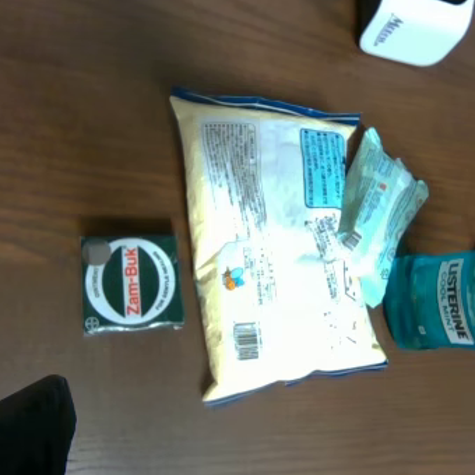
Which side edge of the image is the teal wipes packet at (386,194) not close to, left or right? left
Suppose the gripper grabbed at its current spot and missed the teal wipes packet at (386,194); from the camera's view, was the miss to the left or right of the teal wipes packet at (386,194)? left
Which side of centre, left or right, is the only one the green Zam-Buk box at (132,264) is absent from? right
